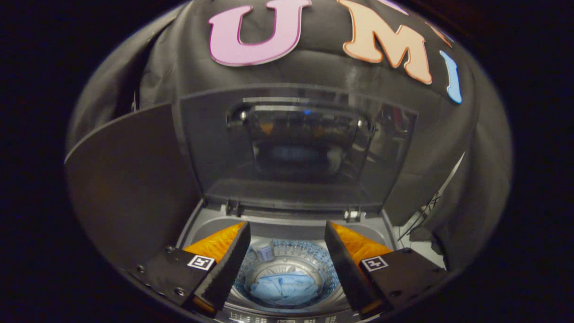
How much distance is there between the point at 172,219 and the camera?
183 millimetres

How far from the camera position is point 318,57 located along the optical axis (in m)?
0.263

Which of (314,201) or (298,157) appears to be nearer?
(298,157)

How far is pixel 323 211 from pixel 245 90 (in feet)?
0.848

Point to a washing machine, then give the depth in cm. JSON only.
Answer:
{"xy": [289, 225], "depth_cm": 24.1}

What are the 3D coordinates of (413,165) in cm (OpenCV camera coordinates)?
(44.7, 1.3, 40.7)

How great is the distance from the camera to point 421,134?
340 millimetres

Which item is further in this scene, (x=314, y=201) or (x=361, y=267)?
(x=314, y=201)

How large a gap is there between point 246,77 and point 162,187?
1.046 ft

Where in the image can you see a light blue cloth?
[283,289]

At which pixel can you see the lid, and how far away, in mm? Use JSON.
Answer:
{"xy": [298, 146], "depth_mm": 204}

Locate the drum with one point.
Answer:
[313, 253]

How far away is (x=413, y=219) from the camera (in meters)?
0.607

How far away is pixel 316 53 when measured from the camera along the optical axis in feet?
0.844

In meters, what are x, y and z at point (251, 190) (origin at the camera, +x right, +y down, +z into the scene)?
(-0.060, 0.056, 0.248)

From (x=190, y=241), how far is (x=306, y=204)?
8.65 inches

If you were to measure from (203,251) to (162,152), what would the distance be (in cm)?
17.9

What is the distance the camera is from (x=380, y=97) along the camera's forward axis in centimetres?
30.1

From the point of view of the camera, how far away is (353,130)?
0.608 feet

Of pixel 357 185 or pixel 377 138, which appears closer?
pixel 377 138

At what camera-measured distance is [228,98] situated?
0.566 feet
